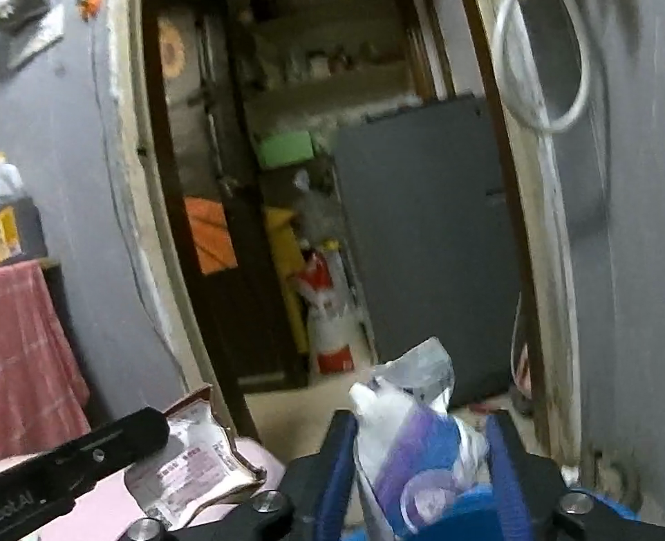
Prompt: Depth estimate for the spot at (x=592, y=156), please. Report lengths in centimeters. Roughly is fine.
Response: 64 cm, roughly.

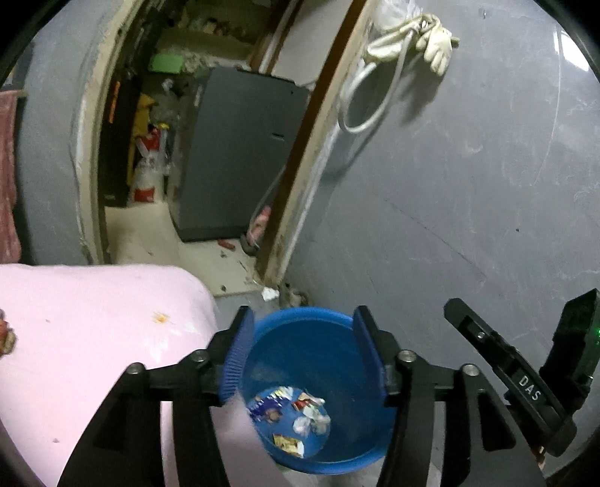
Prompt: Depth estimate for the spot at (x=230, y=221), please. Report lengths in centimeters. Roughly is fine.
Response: 114 cm, roughly.

